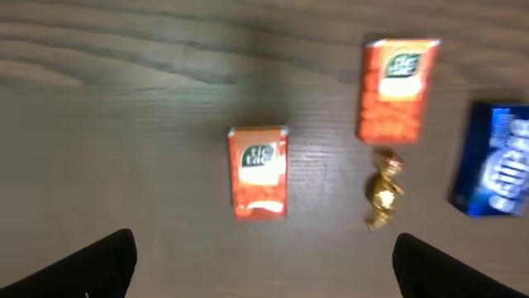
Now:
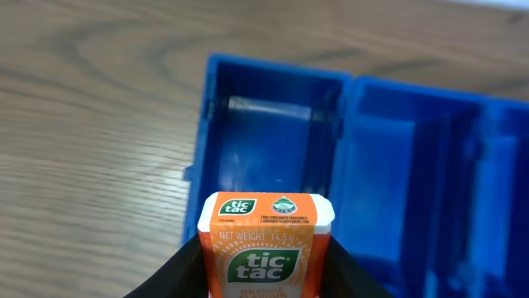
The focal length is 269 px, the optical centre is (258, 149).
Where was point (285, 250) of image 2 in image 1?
moved
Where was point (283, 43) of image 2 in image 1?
out of view
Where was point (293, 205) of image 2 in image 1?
moved
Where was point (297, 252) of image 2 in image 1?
moved
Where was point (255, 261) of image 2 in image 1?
moved
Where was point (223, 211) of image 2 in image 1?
moved
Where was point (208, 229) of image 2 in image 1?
moved
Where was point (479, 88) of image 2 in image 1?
out of view
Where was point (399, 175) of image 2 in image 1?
out of view
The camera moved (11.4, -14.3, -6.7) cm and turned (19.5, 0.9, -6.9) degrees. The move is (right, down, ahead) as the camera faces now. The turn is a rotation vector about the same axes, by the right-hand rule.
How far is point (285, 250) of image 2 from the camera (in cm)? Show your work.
Same point in image 1: it moved, so can't triangulate
Depth by eye ~ 7.6 cm
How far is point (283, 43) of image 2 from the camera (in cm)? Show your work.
Same point in image 1: out of view, so can't triangulate
Depth by eye ~ 26.6 cm
